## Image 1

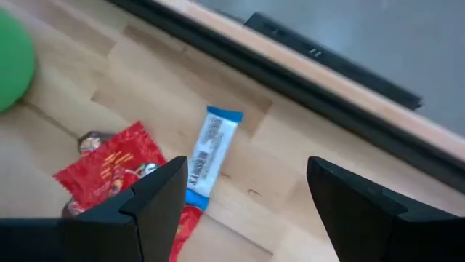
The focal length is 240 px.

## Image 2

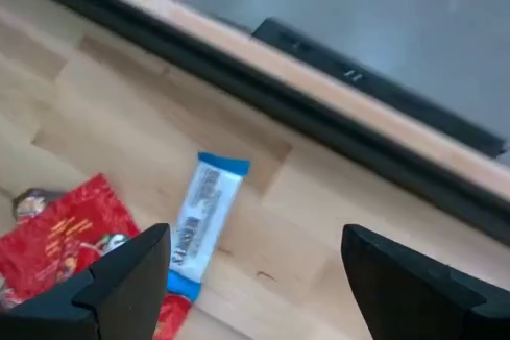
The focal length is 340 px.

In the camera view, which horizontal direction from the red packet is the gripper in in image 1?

right

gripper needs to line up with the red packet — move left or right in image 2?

left

